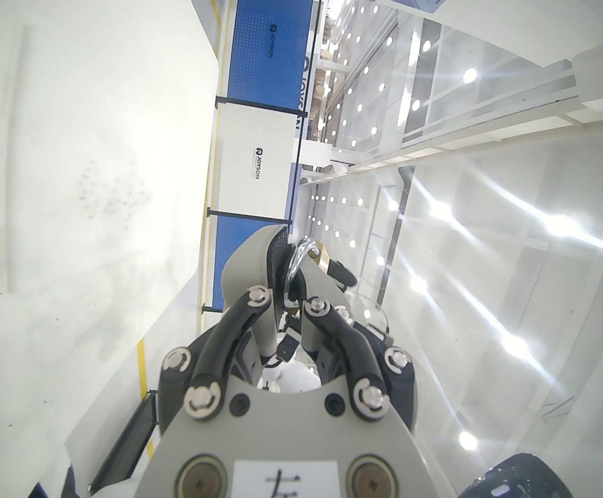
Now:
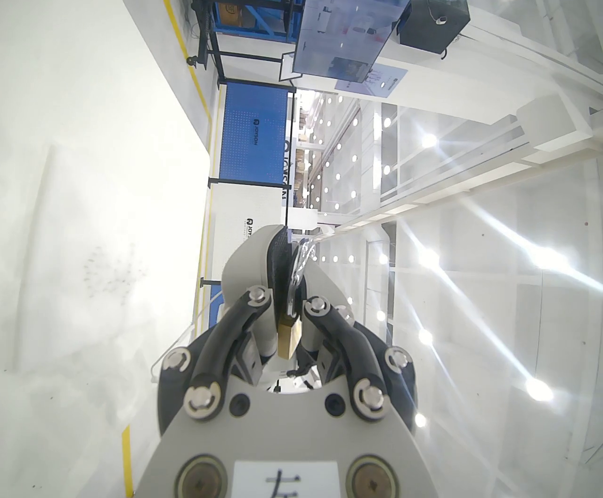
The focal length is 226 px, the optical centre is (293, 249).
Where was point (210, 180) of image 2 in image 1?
[217, 99]
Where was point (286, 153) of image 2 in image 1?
[305, 74]
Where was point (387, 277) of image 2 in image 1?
[393, 224]
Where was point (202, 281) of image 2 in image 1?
[209, 211]
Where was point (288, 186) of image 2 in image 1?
[304, 114]
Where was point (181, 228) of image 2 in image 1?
[185, 149]
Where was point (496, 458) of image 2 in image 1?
[462, 395]
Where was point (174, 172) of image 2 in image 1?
[176, 78]
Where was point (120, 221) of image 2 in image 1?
[116, 133]
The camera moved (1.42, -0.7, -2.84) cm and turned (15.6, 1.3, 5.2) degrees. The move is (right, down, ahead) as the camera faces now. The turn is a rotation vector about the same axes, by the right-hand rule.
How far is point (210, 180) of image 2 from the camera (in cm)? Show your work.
Match in image 1: (217, 99)
Lens distortion: small
Without the rotation = (217, 99) rotated by (-15.6, -1.3, -5.2) degrees = (212, 181)
Shift in x = 212 - 210 = 2 px, too small to triangulate
Estimated depth ≈ 305.2 cm
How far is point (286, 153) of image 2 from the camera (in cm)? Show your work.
Match in image 1: (305, 74)
Lens distortion: too large to triangulate
Estimated depth ≈ 325.5 cm
